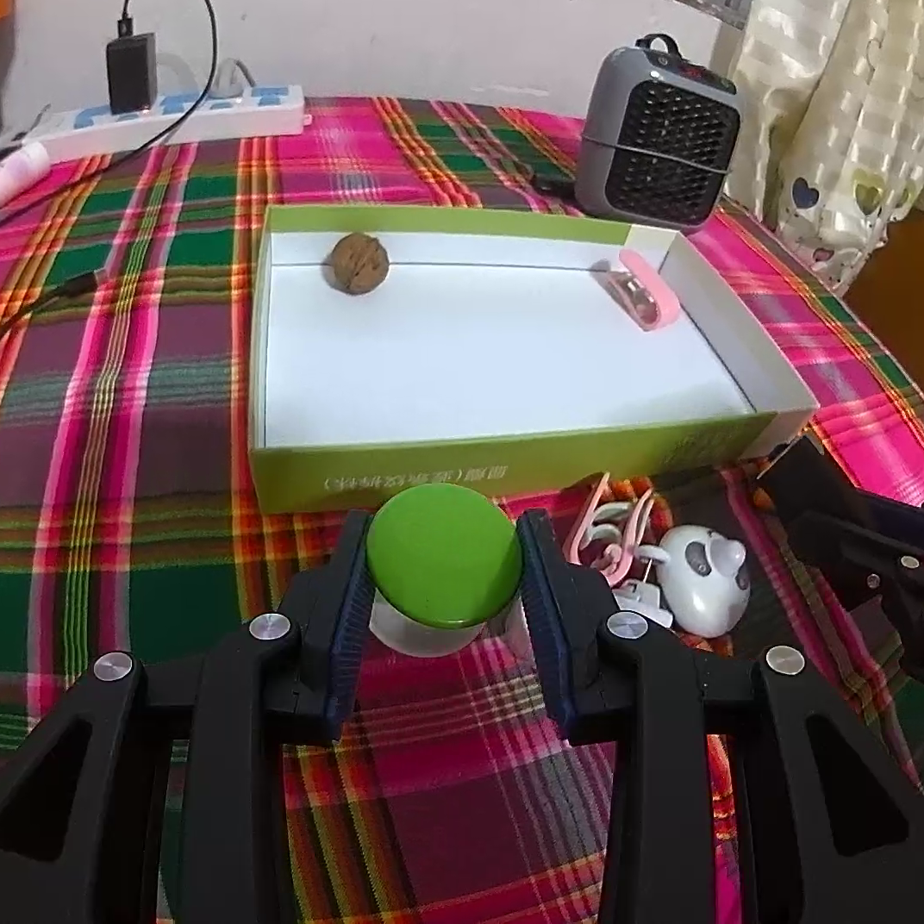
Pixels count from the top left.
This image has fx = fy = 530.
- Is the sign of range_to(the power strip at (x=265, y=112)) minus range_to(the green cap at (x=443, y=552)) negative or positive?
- positive
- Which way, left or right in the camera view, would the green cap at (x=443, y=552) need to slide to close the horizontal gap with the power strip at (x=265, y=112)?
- left
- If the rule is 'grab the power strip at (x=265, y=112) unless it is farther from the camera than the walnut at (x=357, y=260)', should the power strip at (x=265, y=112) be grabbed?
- no
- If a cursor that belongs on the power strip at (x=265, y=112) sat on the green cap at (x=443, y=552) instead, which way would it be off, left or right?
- right
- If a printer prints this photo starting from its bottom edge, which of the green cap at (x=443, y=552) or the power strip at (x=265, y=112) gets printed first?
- the green cap
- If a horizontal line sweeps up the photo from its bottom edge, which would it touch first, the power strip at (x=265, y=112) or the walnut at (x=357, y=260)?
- the walnut
